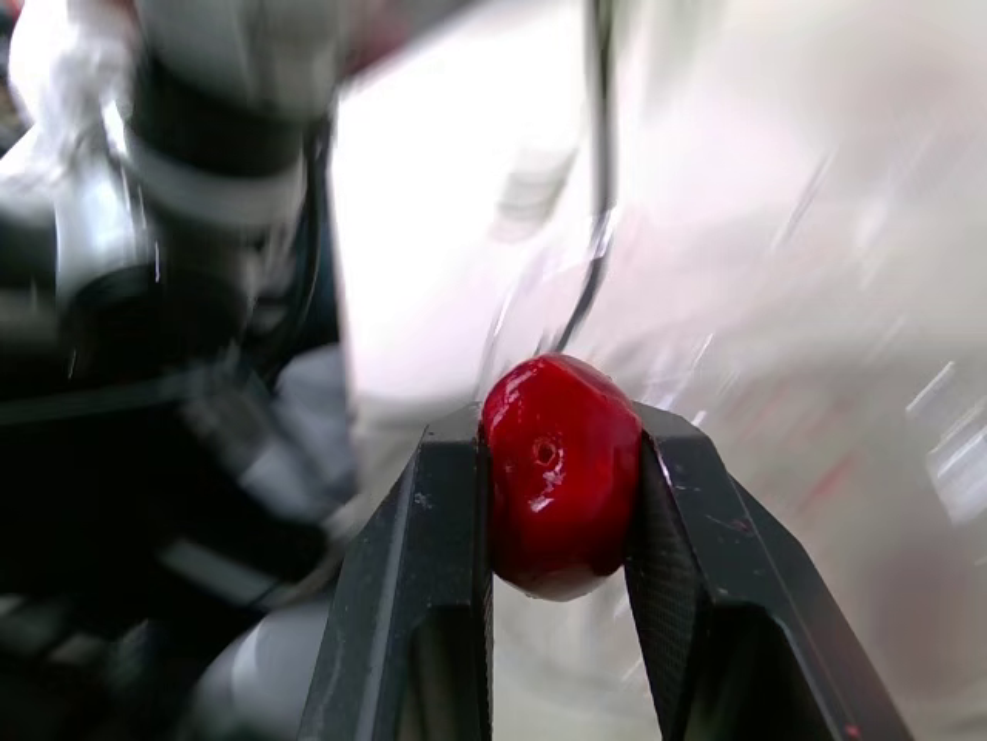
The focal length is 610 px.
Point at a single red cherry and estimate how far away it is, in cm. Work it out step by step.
Pixel: (560, 471)
Edge pixels: (562, 354), (562, 599)
Apparent size = 599 - 354 = 245 px
Real size: about 3.2 cm
Depth = focal length * real size / apparent size = 610 * 3.2 / 245 = 8.0 cm
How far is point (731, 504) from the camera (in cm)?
6.5
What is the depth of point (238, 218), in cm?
22.0
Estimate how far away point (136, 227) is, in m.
0.213
